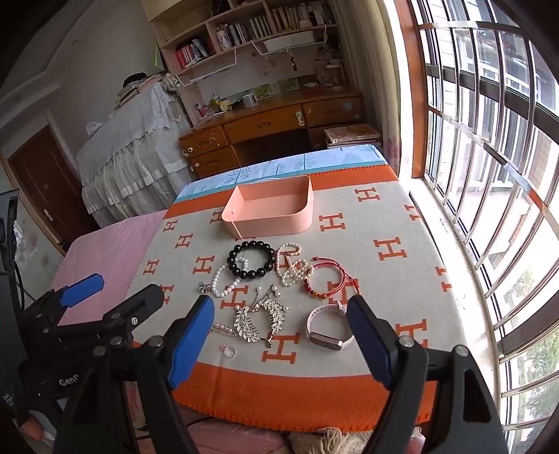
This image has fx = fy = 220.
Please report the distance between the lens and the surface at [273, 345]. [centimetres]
26.8
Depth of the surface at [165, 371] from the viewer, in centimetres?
6.2
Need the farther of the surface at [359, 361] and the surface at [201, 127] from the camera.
surface at [201, 127]
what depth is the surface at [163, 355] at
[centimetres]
6.8
